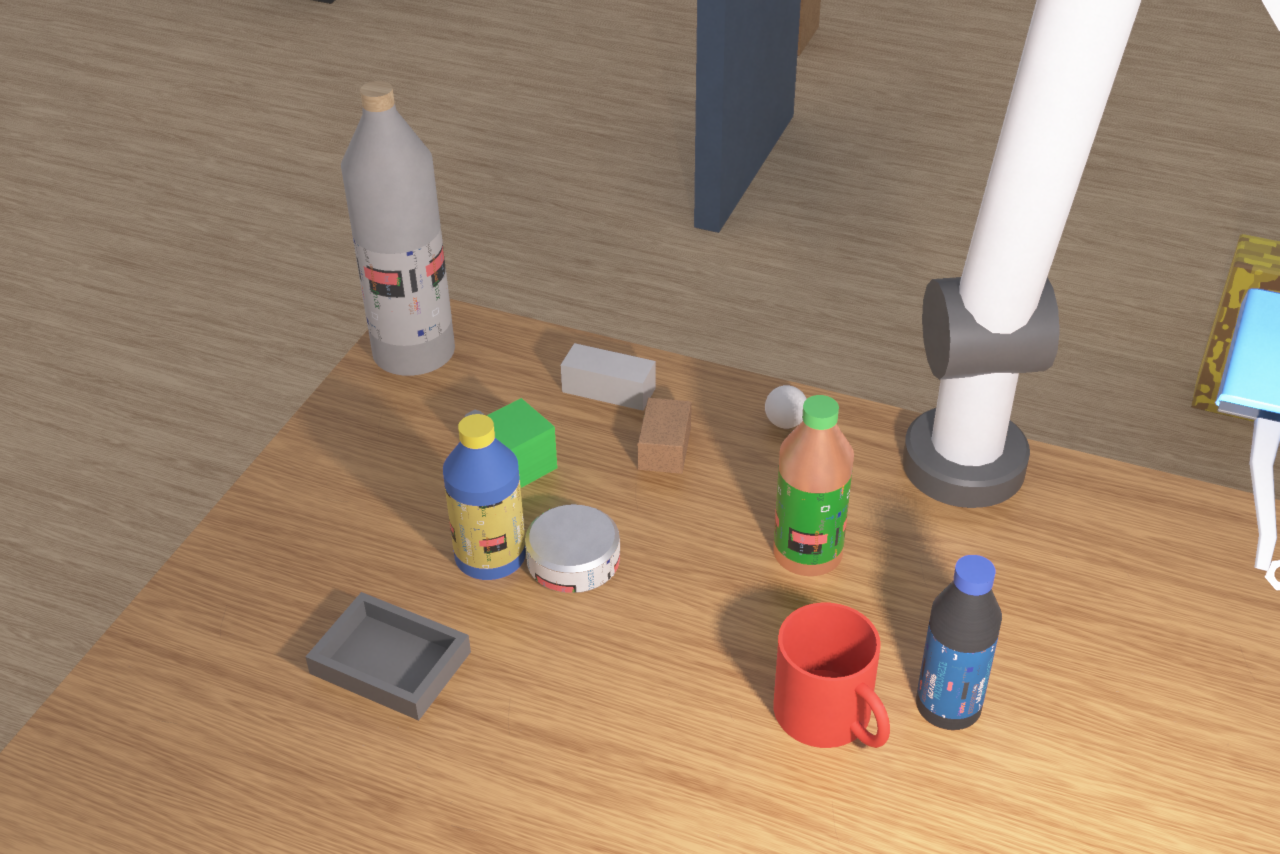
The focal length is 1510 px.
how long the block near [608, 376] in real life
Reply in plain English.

Based on the photo, the length of the block near [608, 376] is estimated at 0.10m.

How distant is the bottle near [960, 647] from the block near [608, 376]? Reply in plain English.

In the real scene, the block near [608, 376] and the bottle near [960, 647] are separated by 0.50m, point to point.

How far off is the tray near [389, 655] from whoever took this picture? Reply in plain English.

The tray near [389, 655] sits 1.29m from the camera.

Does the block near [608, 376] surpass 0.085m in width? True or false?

False

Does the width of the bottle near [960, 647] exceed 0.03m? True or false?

True

